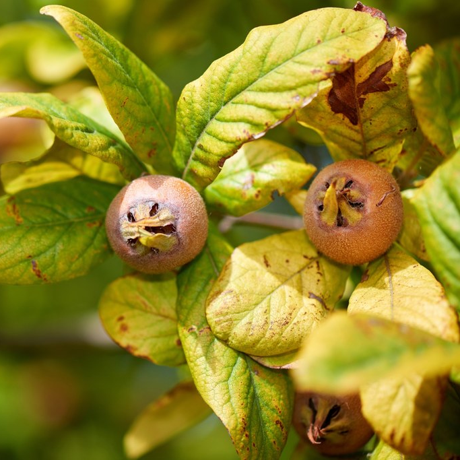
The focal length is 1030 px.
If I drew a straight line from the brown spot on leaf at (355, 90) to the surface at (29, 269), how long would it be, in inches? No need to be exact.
5 inches
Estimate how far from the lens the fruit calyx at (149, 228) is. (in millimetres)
344 millimetres
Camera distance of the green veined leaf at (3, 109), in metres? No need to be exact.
0.32 metres
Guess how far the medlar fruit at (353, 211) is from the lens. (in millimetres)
342 millimetres
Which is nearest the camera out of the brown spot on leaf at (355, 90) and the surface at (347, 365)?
The surface at (347, 365)
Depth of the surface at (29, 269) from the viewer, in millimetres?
370 millimetres
